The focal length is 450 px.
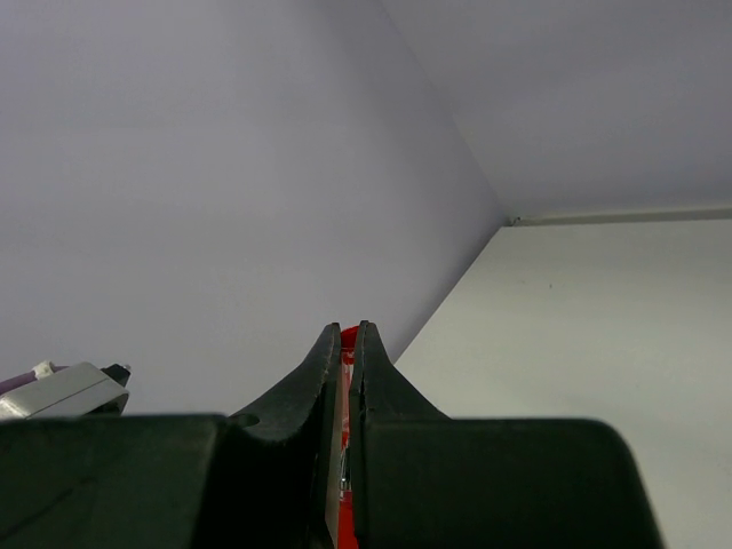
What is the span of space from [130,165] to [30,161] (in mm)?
96

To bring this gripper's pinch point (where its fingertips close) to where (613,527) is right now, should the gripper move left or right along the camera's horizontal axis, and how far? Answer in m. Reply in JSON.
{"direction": "right", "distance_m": 0.021}

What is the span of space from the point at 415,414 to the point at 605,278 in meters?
0.595

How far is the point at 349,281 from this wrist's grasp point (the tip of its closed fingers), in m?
0.540

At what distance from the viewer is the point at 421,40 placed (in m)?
0.697

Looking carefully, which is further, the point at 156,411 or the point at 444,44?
the point at 444,44

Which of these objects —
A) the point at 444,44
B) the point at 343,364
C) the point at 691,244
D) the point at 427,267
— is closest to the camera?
the point at 343,364

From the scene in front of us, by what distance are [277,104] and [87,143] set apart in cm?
23.9

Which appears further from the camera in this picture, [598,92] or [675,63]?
[598,92]

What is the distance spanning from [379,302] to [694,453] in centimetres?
44.1

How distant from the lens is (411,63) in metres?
0.729

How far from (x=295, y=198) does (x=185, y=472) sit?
62.6 centimetres

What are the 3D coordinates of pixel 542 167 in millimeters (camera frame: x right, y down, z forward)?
(280, -177, 722)

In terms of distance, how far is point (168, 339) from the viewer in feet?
1.831

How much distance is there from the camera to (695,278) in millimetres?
506

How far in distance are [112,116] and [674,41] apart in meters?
0.631

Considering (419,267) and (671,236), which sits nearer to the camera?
(671,236)

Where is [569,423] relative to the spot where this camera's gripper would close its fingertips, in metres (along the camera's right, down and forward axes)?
(0.021, -0.008, -0.115)

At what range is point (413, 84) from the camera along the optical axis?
0.734 meters

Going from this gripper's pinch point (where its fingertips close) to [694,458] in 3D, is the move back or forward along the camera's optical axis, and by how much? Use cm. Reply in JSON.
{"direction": "forward", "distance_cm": 22.7}

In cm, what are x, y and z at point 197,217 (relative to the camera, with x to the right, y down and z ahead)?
(-21.6, -7.6, 56.9)

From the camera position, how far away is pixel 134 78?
1.721ft

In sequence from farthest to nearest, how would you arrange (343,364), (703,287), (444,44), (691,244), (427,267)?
(427,267)
(444,44)
(691,244)
(703,287)
(343,364)

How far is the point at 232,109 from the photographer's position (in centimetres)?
58.7

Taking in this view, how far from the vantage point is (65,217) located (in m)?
0.492

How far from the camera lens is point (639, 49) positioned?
0.512m

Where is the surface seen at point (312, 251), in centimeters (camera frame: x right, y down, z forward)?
(-8.0, -3.9, 65.5)
